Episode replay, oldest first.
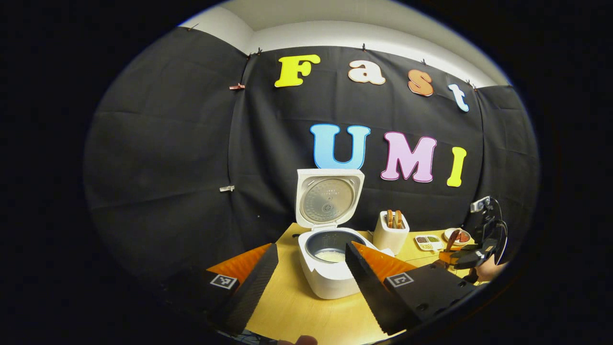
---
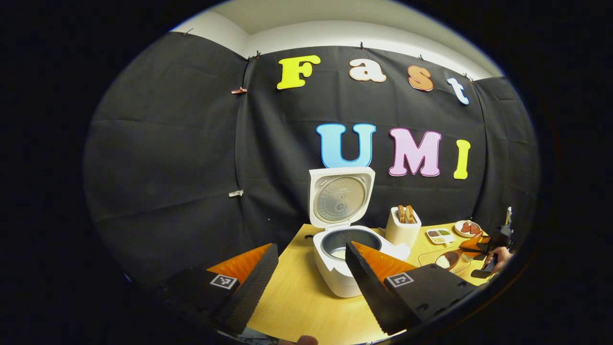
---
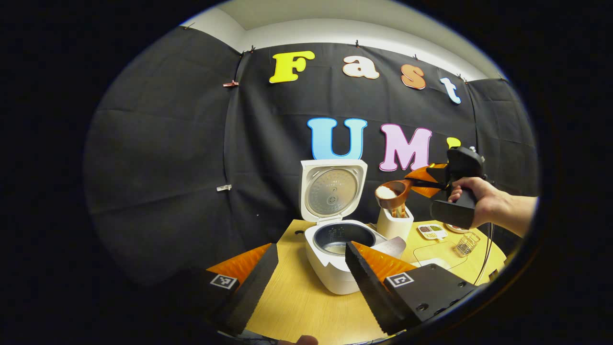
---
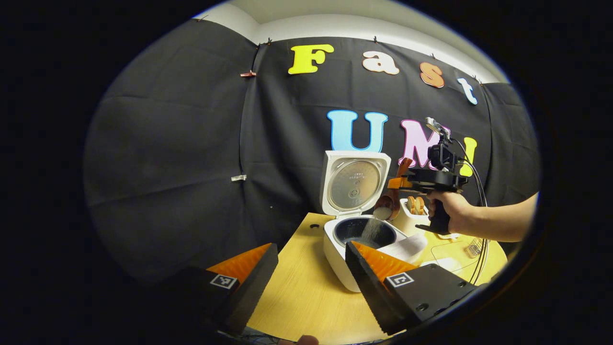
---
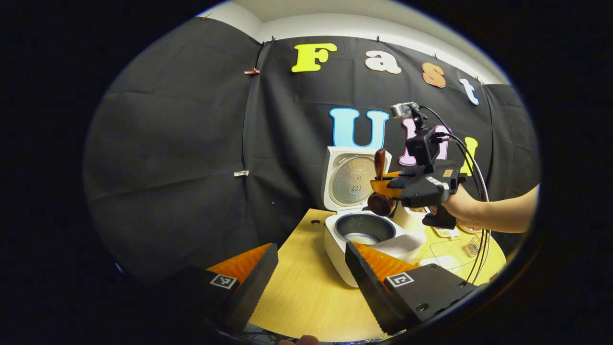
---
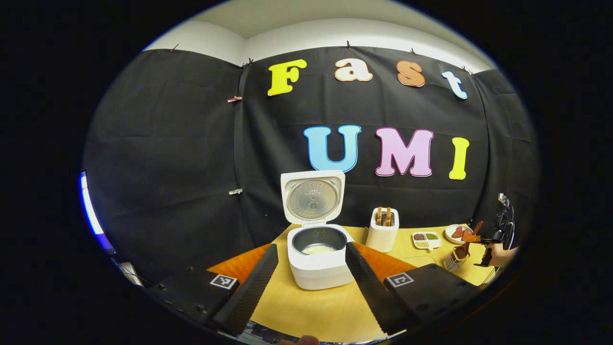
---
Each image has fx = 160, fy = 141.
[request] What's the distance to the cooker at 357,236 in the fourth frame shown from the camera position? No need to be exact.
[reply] approx. 0.54 m
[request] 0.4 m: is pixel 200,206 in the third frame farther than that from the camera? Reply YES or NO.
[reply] YES
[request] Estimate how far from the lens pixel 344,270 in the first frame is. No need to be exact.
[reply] approx. 0.30 m
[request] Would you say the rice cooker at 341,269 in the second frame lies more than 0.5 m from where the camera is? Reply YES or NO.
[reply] NO
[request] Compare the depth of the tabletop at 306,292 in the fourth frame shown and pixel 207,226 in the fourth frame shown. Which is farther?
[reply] pixel 207,226 in the fourth frame shown
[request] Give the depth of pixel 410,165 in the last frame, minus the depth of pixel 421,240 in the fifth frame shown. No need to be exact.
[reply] 0.43 m
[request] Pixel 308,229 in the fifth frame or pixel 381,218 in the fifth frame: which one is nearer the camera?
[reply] pixel 381,218 in the fifth frame
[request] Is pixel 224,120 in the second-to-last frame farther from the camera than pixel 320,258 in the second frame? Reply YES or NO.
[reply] YES
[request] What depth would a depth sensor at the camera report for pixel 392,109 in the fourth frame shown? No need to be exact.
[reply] approx. 0.68 m
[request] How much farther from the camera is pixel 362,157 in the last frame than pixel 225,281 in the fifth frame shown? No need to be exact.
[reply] 0.76 m
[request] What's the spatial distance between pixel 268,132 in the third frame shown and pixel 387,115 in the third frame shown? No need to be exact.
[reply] approx. 0.70 m
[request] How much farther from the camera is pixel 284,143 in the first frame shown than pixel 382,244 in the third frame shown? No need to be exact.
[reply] 0.51 m
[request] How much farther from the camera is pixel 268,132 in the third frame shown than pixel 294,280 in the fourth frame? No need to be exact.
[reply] 0.44 m
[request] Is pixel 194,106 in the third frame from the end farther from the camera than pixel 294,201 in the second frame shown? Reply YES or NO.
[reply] NO
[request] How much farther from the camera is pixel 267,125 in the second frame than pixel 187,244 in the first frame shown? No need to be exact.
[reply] 0.30 m
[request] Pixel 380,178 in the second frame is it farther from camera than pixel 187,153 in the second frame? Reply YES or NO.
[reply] YES
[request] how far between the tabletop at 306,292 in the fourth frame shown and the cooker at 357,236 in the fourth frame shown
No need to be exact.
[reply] approx. 0.31 m
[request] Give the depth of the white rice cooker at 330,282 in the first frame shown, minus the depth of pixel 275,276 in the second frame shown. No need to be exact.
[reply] -0.17 m
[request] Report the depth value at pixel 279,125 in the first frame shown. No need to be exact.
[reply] approx. 0.84 m
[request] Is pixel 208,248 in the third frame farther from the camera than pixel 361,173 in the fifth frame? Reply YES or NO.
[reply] YES
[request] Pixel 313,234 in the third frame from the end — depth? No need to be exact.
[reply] approx. 0.68 m
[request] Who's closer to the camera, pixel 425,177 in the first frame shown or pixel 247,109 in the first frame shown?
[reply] pixel 425,177 in the first frame shown
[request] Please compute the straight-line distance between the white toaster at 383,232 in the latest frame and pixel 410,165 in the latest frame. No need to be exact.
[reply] approx. 0.47 m
